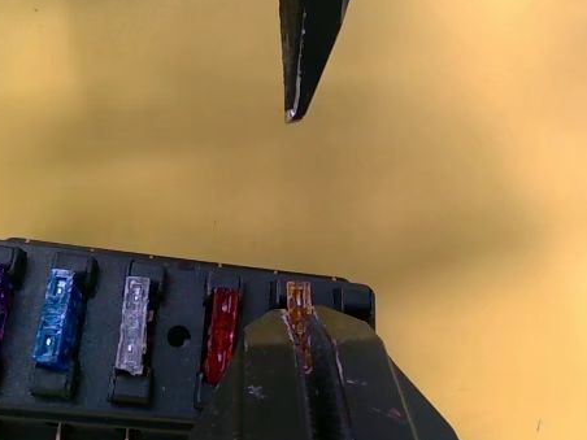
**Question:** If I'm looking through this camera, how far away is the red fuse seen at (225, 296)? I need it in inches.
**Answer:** 4.7 in.

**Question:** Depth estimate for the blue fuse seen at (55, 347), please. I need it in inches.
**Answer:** 4.2 in.

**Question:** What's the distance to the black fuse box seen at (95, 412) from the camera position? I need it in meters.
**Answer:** 0.109 m.

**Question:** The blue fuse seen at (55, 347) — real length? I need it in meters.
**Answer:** 0.022 m.

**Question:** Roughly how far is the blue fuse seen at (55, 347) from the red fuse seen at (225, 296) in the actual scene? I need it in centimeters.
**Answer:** 3.9 cm.

